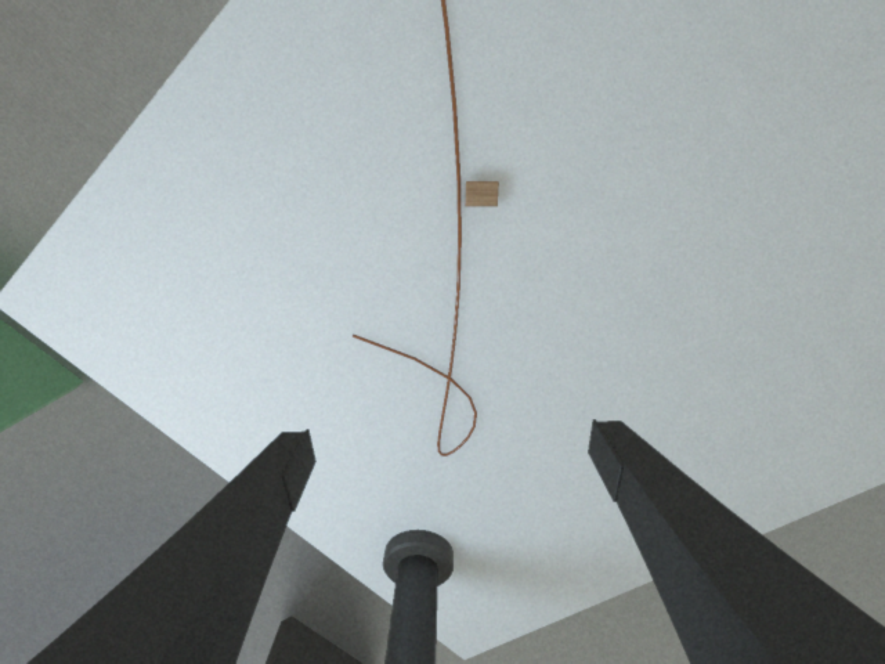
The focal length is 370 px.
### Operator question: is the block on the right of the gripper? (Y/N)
Y.

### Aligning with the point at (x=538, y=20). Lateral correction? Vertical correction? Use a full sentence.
Before approaching the point at (x=538, y=20), the arm must first move 0.066 m right and 0.175 m up.

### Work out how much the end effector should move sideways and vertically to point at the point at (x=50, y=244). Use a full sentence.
Lining up the fingers on the point at (x=50, y=244) means moving them 0.353 m left and 0.018 m up.

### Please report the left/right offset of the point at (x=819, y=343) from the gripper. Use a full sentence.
The left/right gap between the gripper fingers and the point at (x=819, y=343) measures 0.359 m right.

